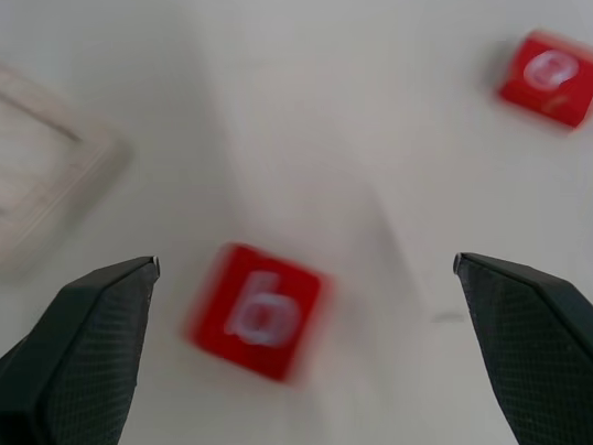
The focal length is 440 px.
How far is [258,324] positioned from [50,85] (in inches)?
5.27

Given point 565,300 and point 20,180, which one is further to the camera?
point 20,180

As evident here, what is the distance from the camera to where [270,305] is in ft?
0.400

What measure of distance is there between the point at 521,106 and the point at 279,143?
3.71 inches

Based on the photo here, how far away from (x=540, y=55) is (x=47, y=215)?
19.2 cm

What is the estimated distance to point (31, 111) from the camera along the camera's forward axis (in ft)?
0.563

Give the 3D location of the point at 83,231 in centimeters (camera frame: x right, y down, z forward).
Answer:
(-8.0, 0.4, 16.1)

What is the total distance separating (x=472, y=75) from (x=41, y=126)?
0.563 ft

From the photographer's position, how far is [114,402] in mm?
75

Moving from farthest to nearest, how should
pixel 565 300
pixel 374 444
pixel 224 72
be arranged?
pixel 224 72 > pixel 374 444 > pixel 565 300

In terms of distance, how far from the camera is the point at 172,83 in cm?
17.7

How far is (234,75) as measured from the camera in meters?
0.180

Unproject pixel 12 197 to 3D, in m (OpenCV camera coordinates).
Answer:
(-0.107, -0.009, 0.160)

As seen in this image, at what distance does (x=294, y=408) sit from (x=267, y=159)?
0.293 feet

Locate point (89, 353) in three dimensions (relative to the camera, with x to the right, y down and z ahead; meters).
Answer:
(-0.032, 0.020, 0.066)

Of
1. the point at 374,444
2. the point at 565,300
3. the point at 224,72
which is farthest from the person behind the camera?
the point at 224,72

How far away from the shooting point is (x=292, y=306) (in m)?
0.123

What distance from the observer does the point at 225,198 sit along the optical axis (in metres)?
0.164

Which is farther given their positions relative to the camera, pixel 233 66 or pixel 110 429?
pixel 233 66

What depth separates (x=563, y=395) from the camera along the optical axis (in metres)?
0.065

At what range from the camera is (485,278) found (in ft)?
0.302

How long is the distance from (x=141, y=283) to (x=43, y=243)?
0.088 metres
